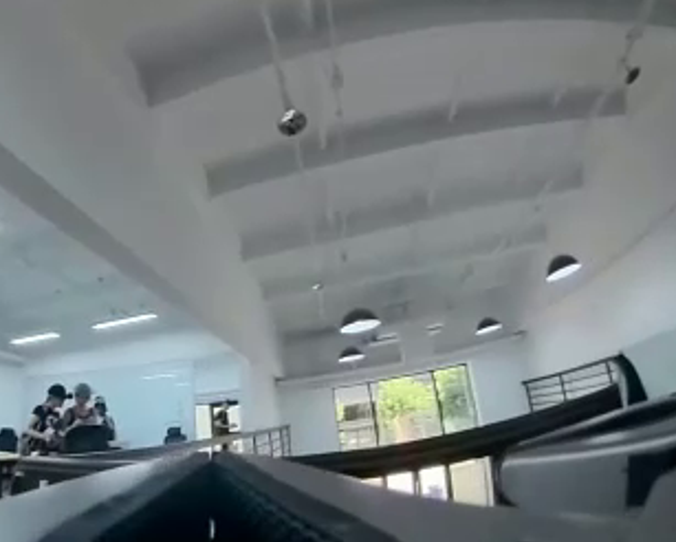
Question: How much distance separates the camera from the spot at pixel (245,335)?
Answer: 4.45 m

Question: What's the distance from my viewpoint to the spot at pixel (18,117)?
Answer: 0.86 m

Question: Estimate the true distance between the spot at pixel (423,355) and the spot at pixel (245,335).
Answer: 3.81 m

